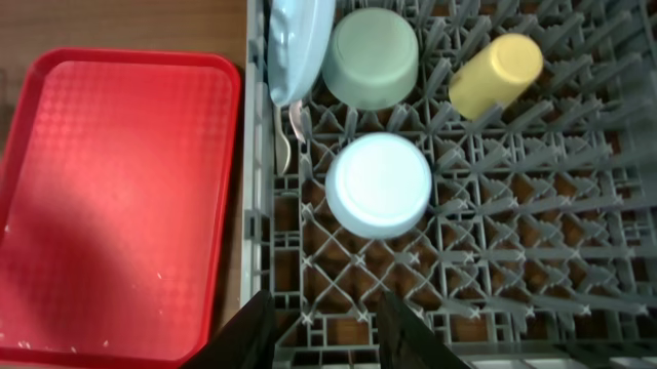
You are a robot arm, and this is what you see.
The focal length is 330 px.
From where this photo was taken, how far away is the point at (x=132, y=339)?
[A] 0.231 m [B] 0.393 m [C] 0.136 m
B
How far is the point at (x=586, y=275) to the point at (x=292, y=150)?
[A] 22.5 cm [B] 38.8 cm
B
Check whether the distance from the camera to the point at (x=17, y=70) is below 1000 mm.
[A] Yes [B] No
A
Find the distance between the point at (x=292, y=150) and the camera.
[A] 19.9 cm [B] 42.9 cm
B
